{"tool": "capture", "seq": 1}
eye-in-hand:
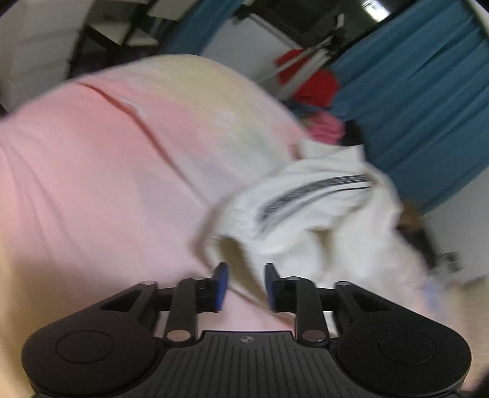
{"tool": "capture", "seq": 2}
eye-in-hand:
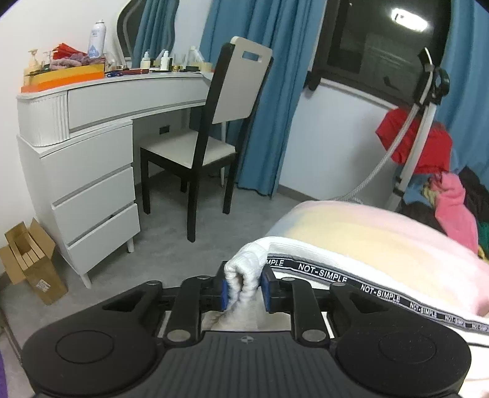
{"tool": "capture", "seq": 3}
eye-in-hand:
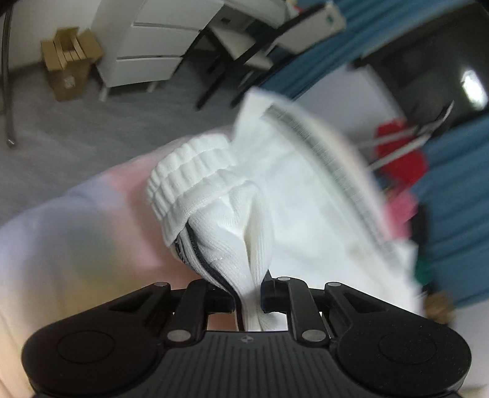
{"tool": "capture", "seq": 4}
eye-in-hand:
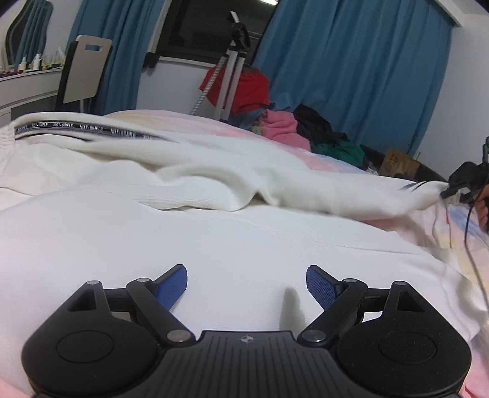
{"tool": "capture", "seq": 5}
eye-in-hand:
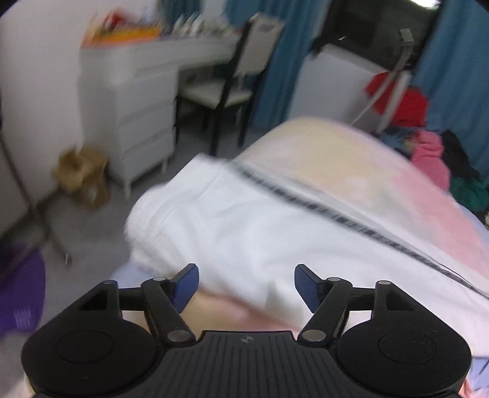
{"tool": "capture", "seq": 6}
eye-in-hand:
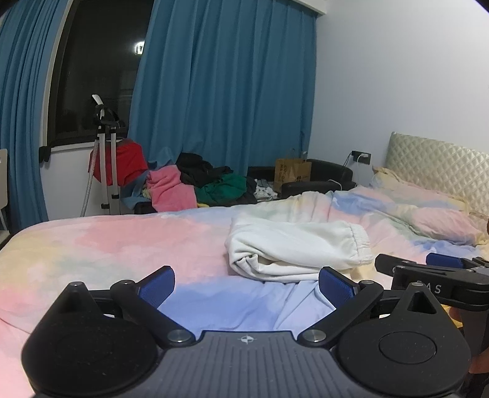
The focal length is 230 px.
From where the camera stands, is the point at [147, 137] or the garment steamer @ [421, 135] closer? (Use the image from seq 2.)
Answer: The garment steamer @ [421, 135]
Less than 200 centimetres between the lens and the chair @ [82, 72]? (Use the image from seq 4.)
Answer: Yes
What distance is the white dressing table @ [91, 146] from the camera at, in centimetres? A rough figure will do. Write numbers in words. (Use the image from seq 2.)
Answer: Fifty-nine centimetres
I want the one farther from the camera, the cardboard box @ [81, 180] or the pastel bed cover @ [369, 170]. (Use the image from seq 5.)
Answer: The cardboard box
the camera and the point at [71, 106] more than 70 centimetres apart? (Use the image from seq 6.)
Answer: Yes
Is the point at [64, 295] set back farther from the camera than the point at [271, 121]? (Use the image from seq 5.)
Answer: No
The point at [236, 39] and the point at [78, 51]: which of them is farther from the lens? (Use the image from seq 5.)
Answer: The point at [236, 39]
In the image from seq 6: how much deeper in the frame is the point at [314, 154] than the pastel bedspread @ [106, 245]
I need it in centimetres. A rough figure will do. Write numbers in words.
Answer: One hundred sixty-three centimetres
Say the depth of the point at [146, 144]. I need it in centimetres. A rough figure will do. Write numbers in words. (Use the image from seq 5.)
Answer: One hundred six centimetres
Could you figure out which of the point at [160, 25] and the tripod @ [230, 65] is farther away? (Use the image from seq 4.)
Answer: The point at [160, 25]
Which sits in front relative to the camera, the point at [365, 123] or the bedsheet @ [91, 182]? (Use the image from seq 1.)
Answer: The bedsheet @ [91, 182]
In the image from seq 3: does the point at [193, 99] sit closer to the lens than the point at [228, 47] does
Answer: No
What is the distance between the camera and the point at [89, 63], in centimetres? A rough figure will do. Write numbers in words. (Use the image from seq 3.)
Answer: Seventy centimetres
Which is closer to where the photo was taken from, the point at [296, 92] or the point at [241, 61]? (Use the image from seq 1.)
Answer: The point at [296, 92]
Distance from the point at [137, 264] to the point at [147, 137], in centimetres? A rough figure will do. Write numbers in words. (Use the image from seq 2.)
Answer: Sixty-seven centimetres
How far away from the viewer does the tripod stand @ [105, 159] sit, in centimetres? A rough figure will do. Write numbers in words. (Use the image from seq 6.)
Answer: One hundred nineteen centimetres
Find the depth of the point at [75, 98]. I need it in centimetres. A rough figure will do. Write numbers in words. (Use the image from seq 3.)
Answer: Eighty-one centimetres
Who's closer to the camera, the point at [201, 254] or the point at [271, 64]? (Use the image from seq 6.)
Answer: The point at [201, 254]
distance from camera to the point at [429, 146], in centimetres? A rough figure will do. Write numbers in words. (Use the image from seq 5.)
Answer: One hundred nine centimetres
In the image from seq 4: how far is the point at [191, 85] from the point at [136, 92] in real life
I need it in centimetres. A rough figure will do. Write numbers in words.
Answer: Forty-two centimetres
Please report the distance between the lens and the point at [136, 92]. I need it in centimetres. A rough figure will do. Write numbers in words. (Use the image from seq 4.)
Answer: One hundred forty-five centimetres
